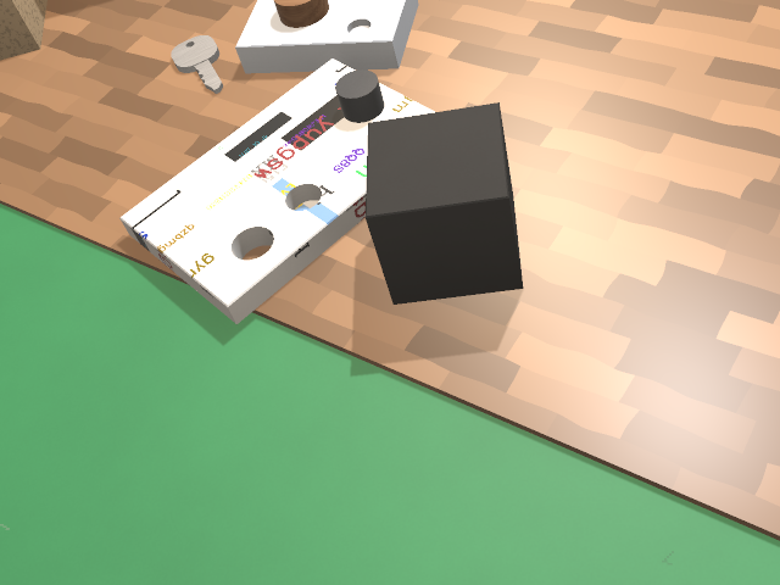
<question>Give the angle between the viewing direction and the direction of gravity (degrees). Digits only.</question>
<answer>41</answer>
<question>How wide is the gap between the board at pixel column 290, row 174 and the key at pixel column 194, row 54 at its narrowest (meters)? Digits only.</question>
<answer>0.04</answer>
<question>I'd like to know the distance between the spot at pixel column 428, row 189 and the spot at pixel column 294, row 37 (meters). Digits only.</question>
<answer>0.15</answer>
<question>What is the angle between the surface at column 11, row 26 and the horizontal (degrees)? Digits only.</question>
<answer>90</answer>
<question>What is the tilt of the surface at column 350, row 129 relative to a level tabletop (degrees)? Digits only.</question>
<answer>0</answer>
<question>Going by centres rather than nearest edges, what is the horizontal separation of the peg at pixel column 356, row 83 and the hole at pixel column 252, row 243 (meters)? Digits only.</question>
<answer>0.07</answer>
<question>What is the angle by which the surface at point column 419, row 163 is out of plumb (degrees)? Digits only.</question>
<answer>90</answer>
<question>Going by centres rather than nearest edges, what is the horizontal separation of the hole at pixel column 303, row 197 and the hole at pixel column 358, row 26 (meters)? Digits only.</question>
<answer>0.09</answer>
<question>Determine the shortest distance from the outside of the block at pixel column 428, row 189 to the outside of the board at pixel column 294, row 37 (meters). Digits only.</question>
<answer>0.08</answer>
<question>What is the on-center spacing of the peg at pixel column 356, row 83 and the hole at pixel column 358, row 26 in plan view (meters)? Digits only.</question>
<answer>0.05</answer>
